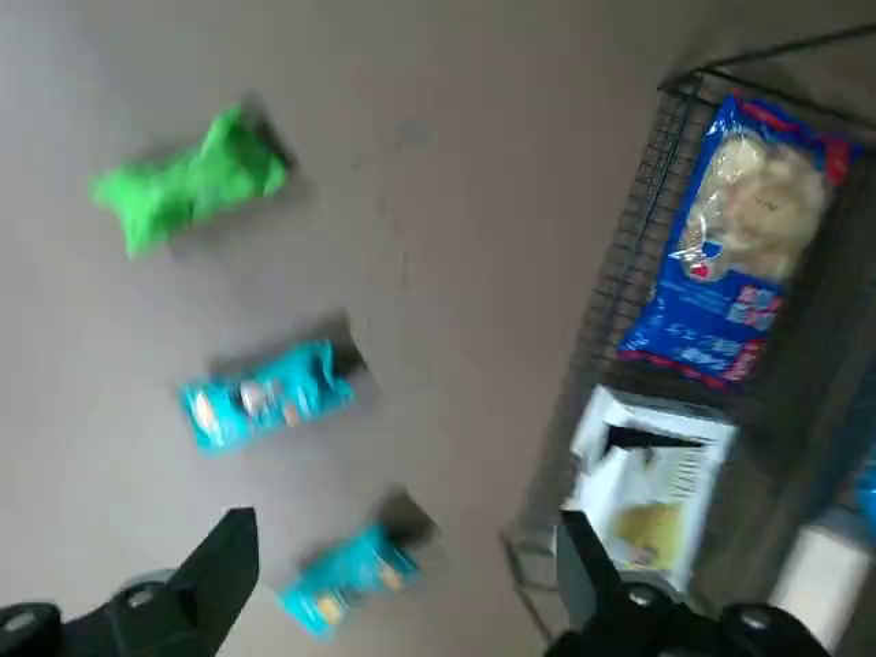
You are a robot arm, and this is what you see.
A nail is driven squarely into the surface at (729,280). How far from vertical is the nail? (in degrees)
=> 6
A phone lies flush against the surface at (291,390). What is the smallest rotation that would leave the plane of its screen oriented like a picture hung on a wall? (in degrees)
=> 84
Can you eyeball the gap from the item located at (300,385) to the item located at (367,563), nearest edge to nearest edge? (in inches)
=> 4.3
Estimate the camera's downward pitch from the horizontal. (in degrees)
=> 76
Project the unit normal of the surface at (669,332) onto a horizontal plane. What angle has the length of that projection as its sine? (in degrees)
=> 17
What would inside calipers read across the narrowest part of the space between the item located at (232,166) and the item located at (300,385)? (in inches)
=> 4.0
